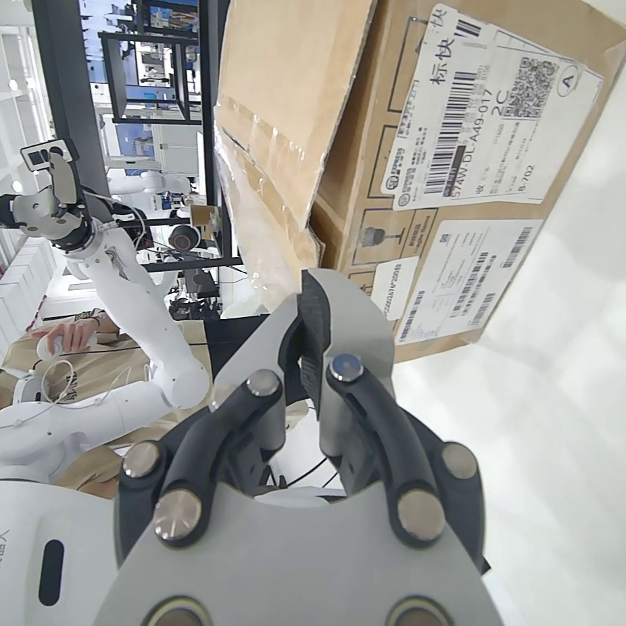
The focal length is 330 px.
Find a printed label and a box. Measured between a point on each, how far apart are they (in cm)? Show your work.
Printed label: at (497, 109), depth ≈ 15.3 cm
Box: at (413, 97), depth ≈ 13.5 cm
Offset across the image ≈ 4.8 cm
Depth offset = 15.3 - 13.5 = 1.8 cm
Straight-line distance = √(offset across the image² + depth offset²) = √(4.8² + 1.8²) = 5.1 cm
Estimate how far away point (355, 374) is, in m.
0.078
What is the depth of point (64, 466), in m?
0.535
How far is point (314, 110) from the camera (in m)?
0.154
